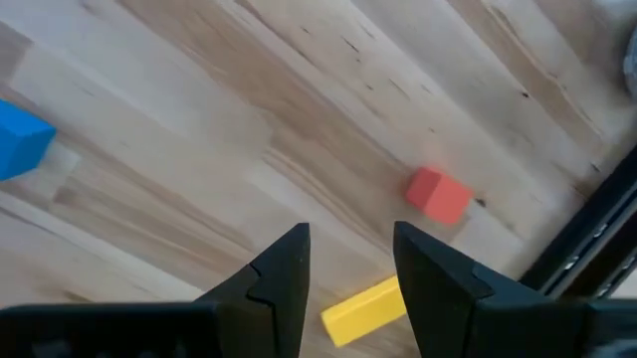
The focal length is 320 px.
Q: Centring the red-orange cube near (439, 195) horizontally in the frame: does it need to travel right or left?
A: left
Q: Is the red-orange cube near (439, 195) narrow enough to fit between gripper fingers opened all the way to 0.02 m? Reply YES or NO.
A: NO
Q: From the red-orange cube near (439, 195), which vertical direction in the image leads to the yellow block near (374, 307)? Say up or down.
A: down
